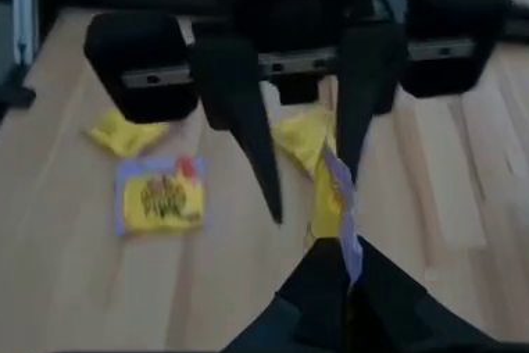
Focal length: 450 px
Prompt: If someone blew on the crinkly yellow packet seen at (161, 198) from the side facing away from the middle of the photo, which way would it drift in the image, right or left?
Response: Right.

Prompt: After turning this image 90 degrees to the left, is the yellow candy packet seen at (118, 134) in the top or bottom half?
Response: Bottom.

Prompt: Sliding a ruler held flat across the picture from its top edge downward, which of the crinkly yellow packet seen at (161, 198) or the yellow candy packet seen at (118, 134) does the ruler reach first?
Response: The yellow candy packet.

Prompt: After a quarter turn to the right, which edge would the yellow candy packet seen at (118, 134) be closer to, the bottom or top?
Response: Top.

